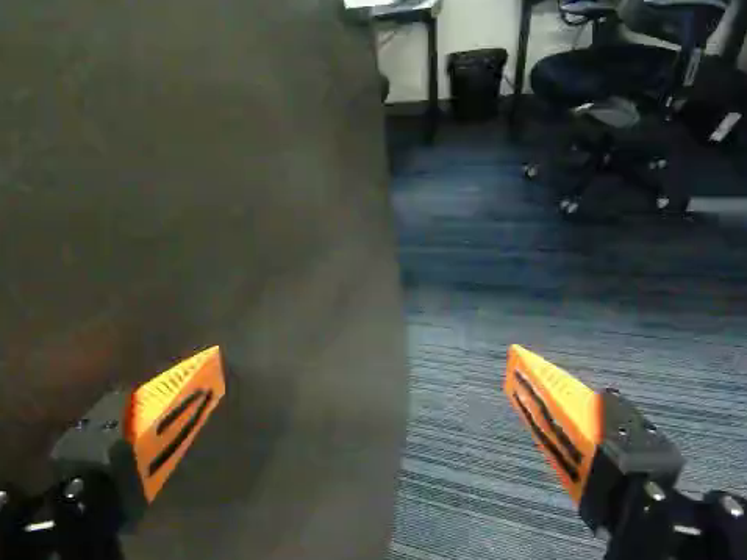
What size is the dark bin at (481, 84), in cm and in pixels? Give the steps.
True size ≈ 31.6 cm
Edge pixels: (450, 84), (499, 84)
Size in pixels = 499 - 450 = 49 px
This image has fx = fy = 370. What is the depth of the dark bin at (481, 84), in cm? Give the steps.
Depth = focal length * true size / size in pixels = 370 * 31.6 / 49 = 238.6 cm
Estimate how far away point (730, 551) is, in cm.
8.7
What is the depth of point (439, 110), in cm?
280.3
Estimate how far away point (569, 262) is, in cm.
143.3
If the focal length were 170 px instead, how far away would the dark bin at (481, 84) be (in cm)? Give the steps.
Depth = focal length * true size / size in pixels = 170 * 31.6 / 49 = 109.6 cm
